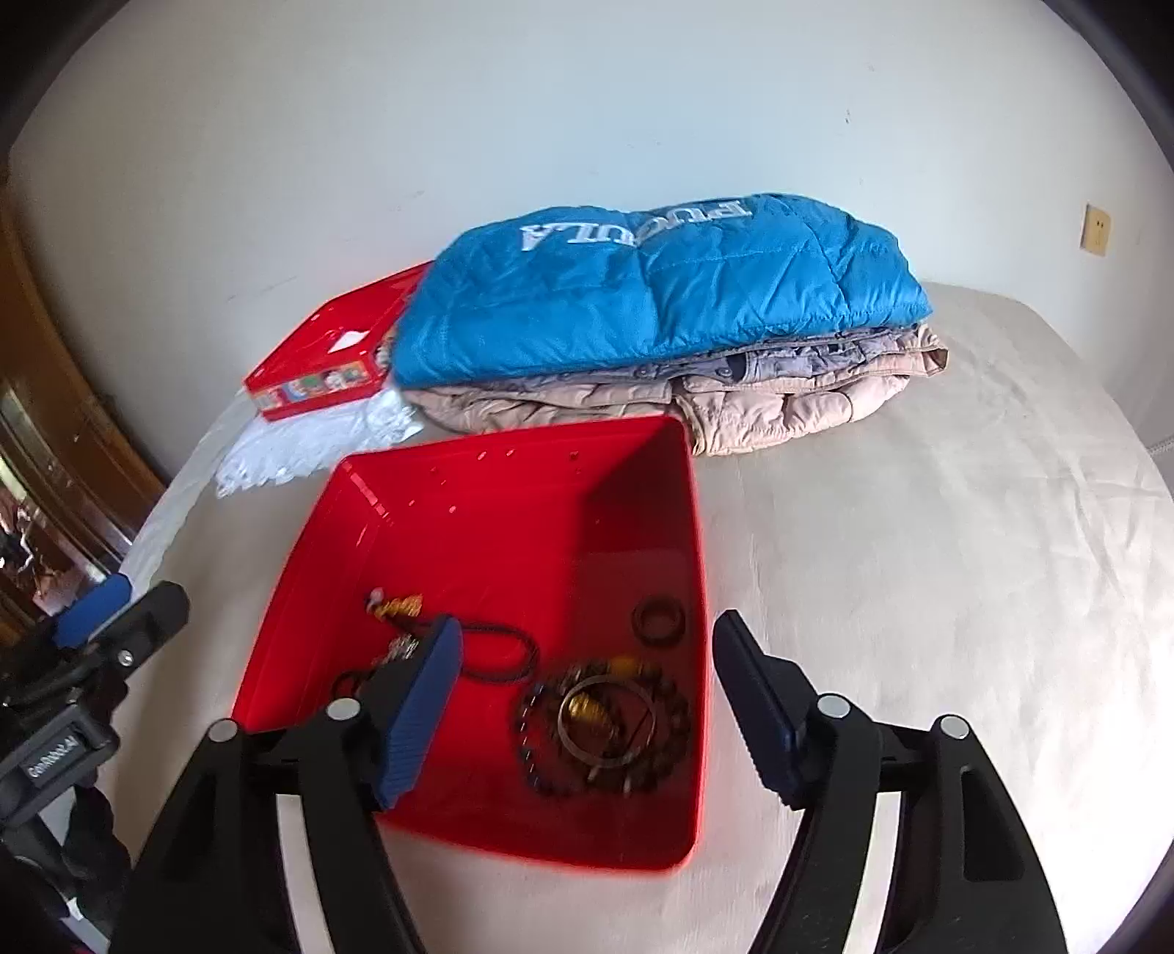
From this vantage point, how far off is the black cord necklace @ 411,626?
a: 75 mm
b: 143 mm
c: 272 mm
c

